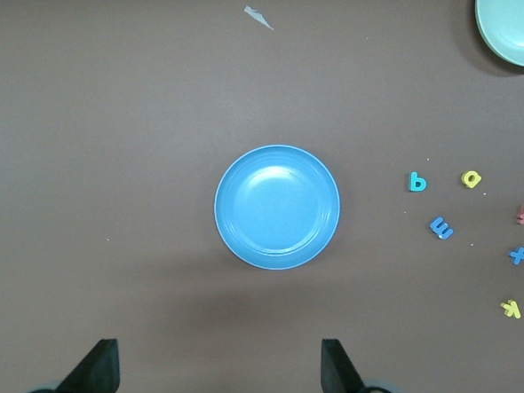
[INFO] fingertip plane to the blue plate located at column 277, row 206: 40 cm
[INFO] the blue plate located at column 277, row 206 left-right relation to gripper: right
